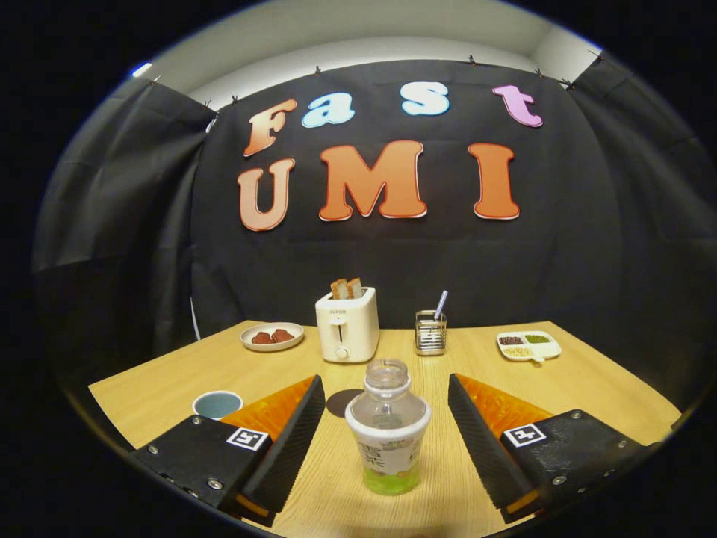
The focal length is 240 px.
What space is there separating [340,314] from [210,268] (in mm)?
749

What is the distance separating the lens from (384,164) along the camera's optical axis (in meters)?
0.689

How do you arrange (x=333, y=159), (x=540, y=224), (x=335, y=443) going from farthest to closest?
(x=333, y=159), (x=540, y=224), (x=335, y=443)

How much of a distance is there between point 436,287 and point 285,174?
0.677 metres

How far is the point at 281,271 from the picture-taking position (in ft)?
2.700

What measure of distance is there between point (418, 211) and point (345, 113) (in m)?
0.538

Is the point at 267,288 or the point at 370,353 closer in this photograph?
the point at 370,353

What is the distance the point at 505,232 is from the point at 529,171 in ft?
0.874

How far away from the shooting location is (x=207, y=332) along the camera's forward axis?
928mm

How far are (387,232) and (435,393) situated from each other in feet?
1.680

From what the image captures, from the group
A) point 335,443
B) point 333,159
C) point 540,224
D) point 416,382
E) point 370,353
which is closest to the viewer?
point 335,443

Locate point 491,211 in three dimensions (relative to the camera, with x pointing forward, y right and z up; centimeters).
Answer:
(62.4, 38.4, 19.8)

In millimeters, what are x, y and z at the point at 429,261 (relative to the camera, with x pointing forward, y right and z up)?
(678, 200, 24)

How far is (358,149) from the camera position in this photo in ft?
2.351

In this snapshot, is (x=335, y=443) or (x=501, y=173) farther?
(x=501, y=173)

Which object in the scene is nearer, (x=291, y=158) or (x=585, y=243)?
(x=585, y=243)

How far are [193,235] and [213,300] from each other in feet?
1.207

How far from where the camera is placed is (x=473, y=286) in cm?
65.3

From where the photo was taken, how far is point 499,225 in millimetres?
621

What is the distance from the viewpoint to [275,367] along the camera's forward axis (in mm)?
460

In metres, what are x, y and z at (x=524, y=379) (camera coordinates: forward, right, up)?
(0.312, 0.284, -0.220)

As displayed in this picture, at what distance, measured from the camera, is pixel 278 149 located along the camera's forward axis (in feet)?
2.688

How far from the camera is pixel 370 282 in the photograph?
0.726 meters
